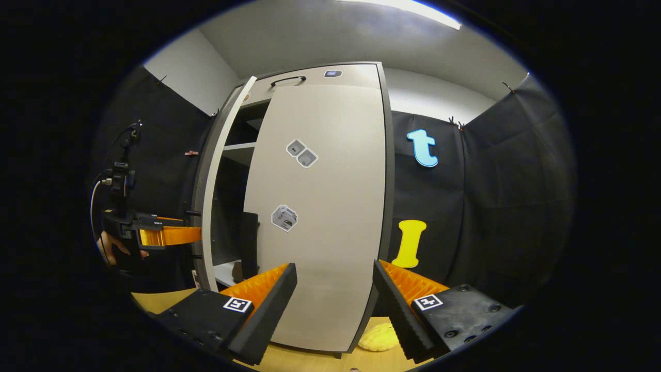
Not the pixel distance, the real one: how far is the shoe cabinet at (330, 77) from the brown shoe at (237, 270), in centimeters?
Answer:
68.4 cm
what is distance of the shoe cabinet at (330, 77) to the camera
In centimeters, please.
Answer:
35.8 cm
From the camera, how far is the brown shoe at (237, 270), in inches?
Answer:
14.5 in
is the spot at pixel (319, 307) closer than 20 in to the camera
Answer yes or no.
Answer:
yes
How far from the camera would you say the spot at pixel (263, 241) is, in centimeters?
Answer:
30.5 cm
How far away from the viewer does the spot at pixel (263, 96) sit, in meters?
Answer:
0.399 m
